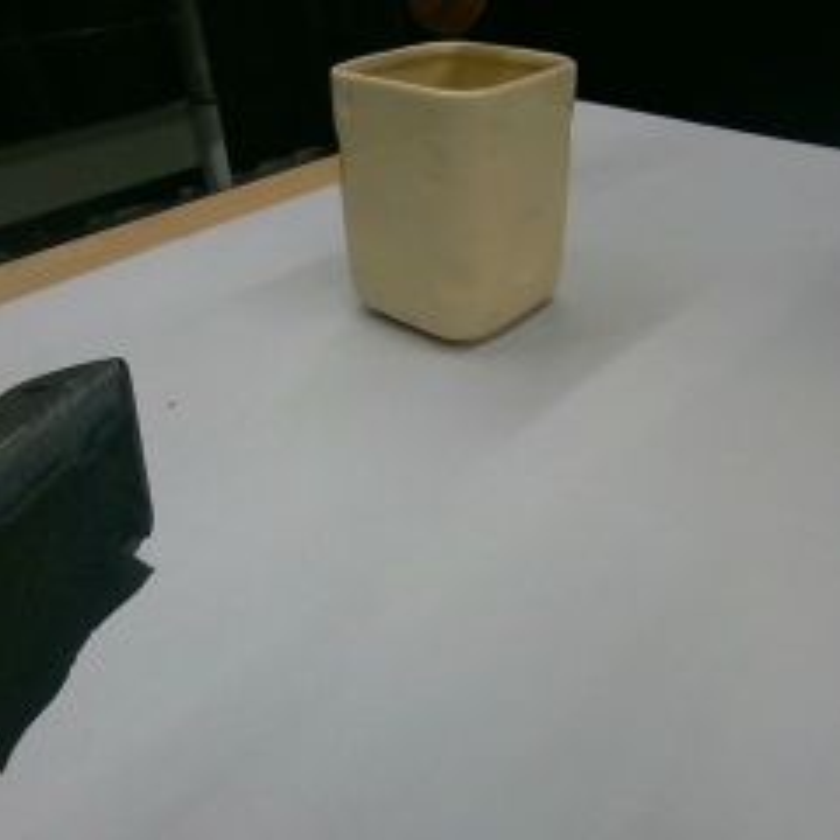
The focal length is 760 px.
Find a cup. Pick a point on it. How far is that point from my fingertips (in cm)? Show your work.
Where the fingertips would meet: at (489, 387), depth ≈ 10.8 cm
Cup: at (456, 194), depth ≈ 29.7 cm
Ahead = object depth - fingertip depth = 29.7 - 10.8 = 18.9 cm
Right of the fingertips ≈ -0.4 cm
Down from the fingertips ≈ -8.4 cm
Straight-line distance = √(ahead² + right² + down²) = √(18.9² + (-0.4)² + (-8.4)²) = 20.7 cm
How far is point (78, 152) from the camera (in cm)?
159.3
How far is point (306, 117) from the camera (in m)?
2.159
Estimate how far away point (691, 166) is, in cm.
53.3
